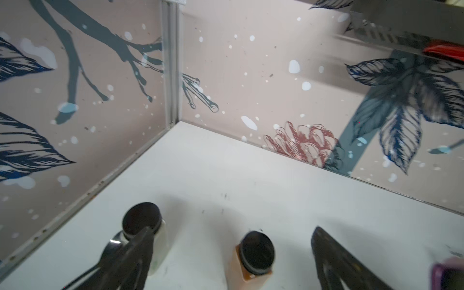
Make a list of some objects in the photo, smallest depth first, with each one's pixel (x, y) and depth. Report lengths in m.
clear jar with black lid: [252, 260], 0.185 m
clear jar with black lid: [141, 215], 0.200 m

